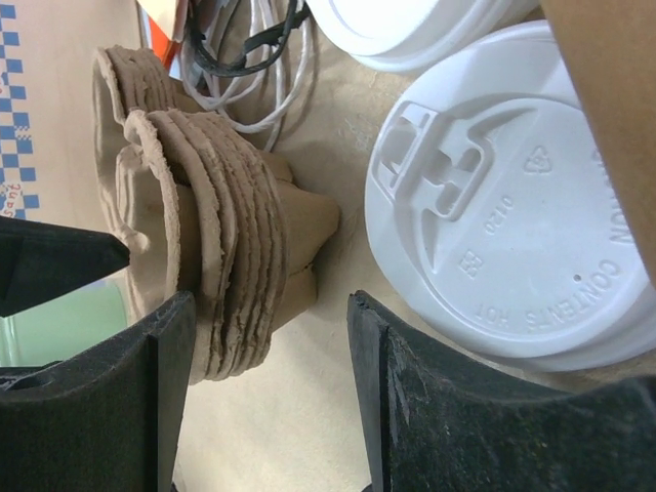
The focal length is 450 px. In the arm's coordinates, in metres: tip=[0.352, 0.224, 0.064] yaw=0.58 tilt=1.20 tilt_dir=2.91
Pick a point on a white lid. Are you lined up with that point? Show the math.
White lid: pixel (507, 255)
Where the gripper would land if lowered straight down: (389, 281)
Error right in the picture: about 0.060 m
Error up in the picture: about 0.020 m
Picture right, in the arm's axes = (cos(yaw), sin(yaw)) = (cos(0.58), sin(0.58)) = (0.836, 0.548)
Picture up, in the arm's axes = (-sin(yaw), cos(yaw)) = (-0.548, 0.836)
Move = error right * picture right + error up * picture up = 0.060 * (0.836, 0.548) + 0.020 * (-0.548, 0.836) = (0.039, 0.050) m
Goal = tip + move = (0.352, 0.224) + (0.039, 0.050) = (0.391, 0.274) m
Length of the move = sqrt(0.039^2 + 0.050^2) = 0.063 m
Lined up (within 0.02 m)? 0.063 >= 0.02, so no
